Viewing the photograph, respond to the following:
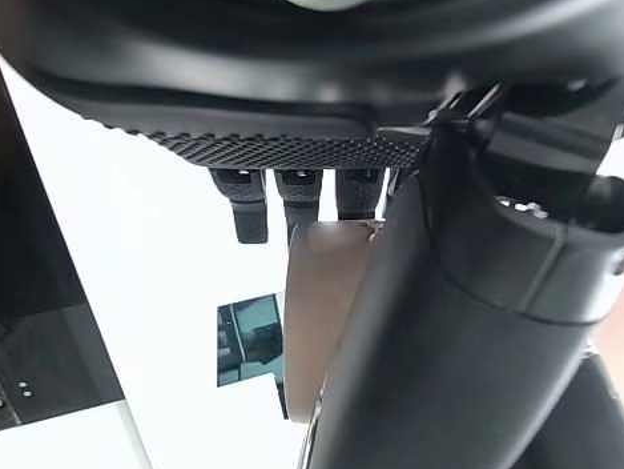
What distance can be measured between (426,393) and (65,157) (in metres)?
0.323

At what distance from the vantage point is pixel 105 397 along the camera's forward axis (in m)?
0.415

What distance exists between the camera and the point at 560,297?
0.206 feet

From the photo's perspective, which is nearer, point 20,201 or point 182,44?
point 182,44

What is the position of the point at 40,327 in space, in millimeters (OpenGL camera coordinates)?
(-247, -85, -379)

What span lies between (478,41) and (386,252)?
0.042 meters

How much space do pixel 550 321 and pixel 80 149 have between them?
0.335m

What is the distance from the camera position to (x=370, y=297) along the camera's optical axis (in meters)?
0.083

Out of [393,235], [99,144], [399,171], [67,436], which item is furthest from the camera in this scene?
[67,436]

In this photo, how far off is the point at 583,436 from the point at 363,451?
0.050 meters

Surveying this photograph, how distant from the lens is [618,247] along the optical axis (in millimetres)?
59

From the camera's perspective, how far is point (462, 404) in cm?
7.5

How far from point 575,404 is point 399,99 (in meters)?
0.081

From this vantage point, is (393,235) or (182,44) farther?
(393,235)

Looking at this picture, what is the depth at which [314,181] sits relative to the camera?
0.469 ft

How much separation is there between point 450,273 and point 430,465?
4.3 centimetres

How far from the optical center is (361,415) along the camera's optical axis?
8.6 centimetres

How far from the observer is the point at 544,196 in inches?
2.49

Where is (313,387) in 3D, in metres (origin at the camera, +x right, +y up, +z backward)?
(0.001, -0.057, -0.148)

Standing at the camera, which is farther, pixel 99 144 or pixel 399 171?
pixel 99 144

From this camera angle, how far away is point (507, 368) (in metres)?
0.071

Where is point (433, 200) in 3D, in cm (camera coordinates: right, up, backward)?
(2.2, 0.6, -7.1)

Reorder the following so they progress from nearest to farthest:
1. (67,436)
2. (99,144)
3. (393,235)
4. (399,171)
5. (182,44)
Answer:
(182,44)
(393,235)
(399,171)
(99,144)
(67,436)
